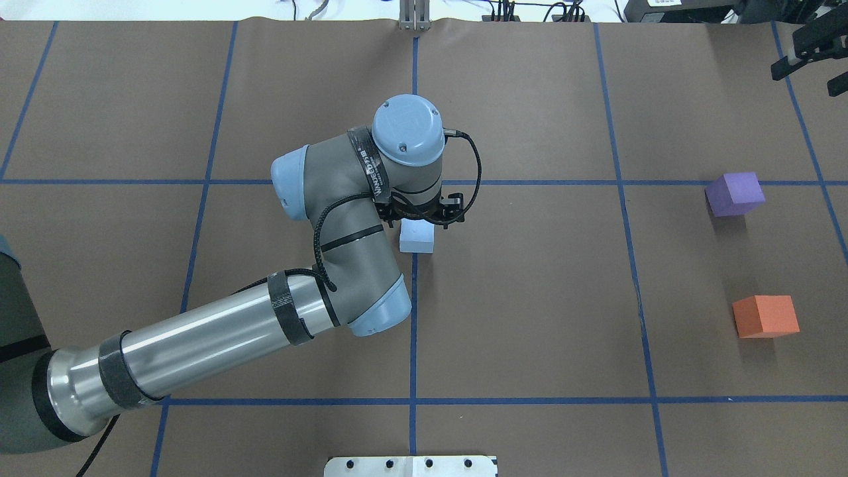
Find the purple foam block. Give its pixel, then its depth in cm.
(737, 193), 82.9 cm
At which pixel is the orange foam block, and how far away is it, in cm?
(756, 317), 76.1 cm
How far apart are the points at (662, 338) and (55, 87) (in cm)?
128.7
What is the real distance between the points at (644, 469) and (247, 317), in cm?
64.7
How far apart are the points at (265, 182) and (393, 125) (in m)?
0.497
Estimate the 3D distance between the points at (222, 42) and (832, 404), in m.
1.346
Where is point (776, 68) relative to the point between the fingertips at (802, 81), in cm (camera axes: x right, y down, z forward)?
-5.1, -0.7, -2.4
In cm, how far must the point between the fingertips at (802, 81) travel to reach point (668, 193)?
34.3
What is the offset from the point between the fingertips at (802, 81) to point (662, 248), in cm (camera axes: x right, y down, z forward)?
-2.7, 21.3, 28.5
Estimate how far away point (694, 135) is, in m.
0.941
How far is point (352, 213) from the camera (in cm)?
49.6
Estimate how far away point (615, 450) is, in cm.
73.7
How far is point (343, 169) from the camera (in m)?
0.493
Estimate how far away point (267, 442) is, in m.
0.732
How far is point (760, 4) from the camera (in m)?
1.149
